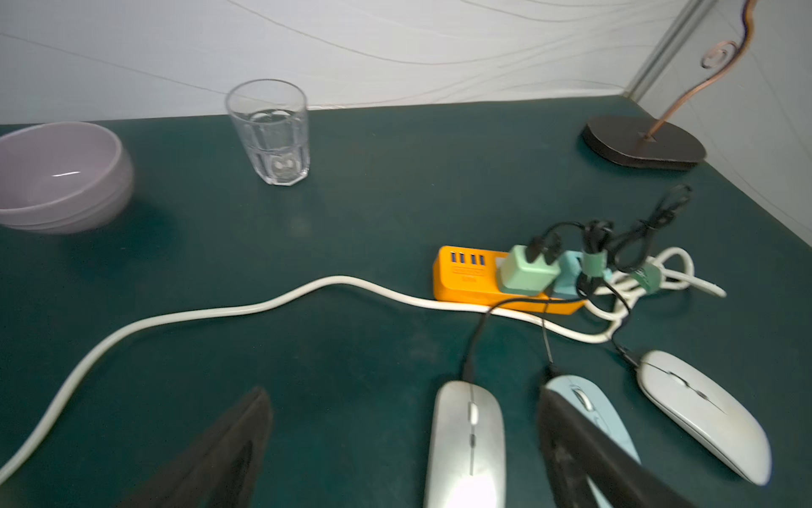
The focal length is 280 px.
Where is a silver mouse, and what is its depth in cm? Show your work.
Pixel: (467, 440)
Edge pixels: (429, 444), (505, 444)
Size in pixels = 505 − 429 = 76 px
True size ≈ 6.0 cm
Distance = focal length × true size ÷ size in pixels = 280 × 6.0 ÷ 76 = 22.1 cm
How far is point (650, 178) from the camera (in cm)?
46.3
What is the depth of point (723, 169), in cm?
53.4
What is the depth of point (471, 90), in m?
0.52
